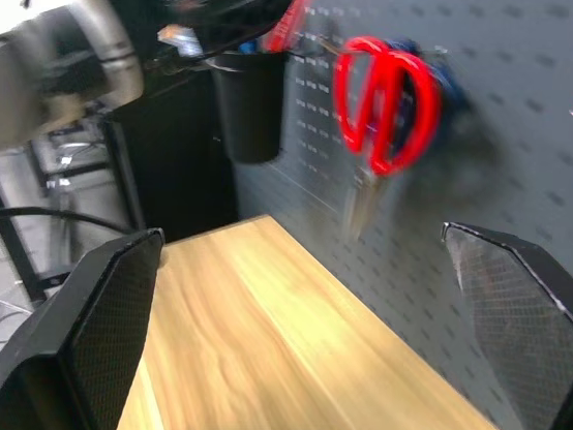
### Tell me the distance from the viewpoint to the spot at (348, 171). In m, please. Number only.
0.409

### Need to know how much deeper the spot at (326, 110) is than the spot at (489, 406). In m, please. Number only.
0.072

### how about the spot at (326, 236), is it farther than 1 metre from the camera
no

